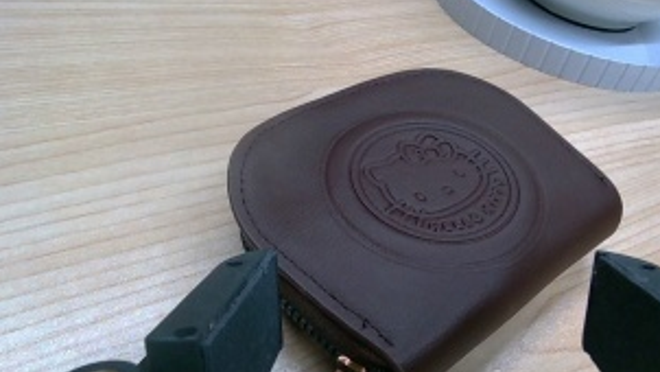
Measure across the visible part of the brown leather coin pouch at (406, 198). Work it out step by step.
Physical span ≈ 8.7 cm
Edges: (324, 98), (507, 319)
Apparent span = √((507 - 324)² + (319 - 98)²) = 287 px
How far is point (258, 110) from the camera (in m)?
0.182
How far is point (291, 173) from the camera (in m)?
0.128
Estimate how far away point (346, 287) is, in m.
0.112
